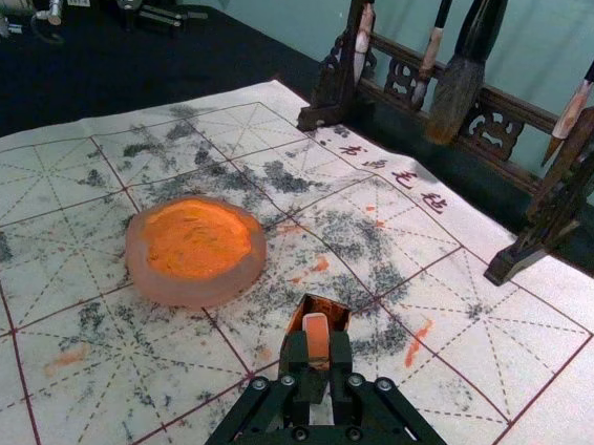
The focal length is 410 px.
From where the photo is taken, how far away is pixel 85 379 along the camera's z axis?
0.714 feet

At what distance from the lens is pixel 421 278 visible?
0.964 feet

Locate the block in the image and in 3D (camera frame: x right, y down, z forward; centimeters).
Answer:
[317,339], at (0.8, 4.4, 15.7)

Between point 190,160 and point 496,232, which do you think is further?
point 190,160

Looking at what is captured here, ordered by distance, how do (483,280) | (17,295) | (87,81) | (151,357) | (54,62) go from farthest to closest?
(54,62) → (87,81) → (483,280) → (17,295) → (151,357)

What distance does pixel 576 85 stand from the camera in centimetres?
36.9

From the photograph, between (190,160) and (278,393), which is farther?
(190,160)

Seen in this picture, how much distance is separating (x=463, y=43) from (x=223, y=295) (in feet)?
0.79

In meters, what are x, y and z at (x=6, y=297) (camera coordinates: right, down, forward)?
(-0.178, 0.046, 0.253)

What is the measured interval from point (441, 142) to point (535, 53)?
0.513ft

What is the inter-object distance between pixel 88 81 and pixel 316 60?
322mm

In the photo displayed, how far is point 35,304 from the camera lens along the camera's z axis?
25.2cm

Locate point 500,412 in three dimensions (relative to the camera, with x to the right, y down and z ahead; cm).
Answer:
(10.9, 10.2, 22.2)

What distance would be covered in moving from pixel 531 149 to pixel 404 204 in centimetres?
16.8

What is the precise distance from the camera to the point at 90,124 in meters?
0.42

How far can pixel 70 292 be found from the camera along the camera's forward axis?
0.855 ft

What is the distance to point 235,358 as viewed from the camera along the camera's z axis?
0.23 m

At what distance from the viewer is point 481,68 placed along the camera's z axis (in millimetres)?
293
